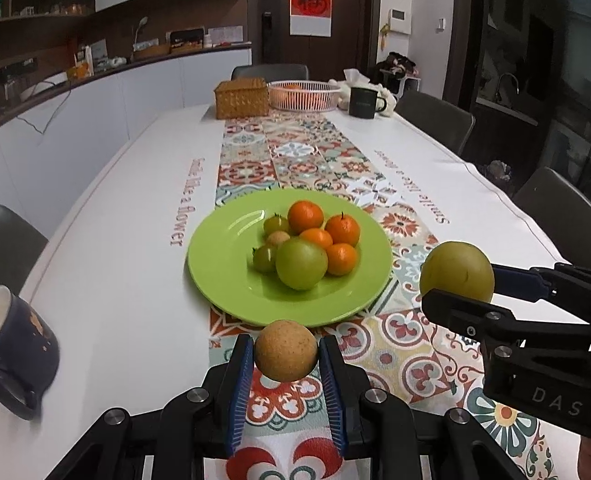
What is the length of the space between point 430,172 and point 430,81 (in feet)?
5.580

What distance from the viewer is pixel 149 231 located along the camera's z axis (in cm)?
35.1

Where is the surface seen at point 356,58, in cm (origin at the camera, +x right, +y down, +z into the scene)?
(52.1, -156.5, 202.2)

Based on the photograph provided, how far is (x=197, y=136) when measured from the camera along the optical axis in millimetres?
663

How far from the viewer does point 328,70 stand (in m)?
2.069

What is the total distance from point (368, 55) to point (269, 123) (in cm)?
176.9

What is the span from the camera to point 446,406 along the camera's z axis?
0.181 m

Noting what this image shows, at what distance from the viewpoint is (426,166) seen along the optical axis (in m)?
0.555

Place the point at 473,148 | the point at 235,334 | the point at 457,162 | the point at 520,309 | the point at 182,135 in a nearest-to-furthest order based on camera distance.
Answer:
1. the point at 235,334
2. the point at 520,309
3. the point at 457,162
4. the point at 182,135
5. the point at 473,148

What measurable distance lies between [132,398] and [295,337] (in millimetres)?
176

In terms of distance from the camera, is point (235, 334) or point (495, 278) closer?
point (495, 278)

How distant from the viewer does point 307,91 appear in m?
0.783

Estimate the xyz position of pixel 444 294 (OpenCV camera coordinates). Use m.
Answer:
(0.078, 0.026, 0.130)

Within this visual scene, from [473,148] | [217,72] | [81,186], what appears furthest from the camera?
[473,148]

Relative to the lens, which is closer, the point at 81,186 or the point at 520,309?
the point at 520,309

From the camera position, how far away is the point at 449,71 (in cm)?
144.3

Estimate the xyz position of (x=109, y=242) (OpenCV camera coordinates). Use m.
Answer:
(-0.258, -0.003, 0.332)

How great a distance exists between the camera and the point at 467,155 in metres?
1.819

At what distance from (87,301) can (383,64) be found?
2336 millimetres

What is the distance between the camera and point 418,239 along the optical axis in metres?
0.351

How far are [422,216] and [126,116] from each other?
190.5 cm

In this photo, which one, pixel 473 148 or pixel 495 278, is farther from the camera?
pixel 473 148

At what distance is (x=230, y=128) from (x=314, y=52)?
1802 millimetres
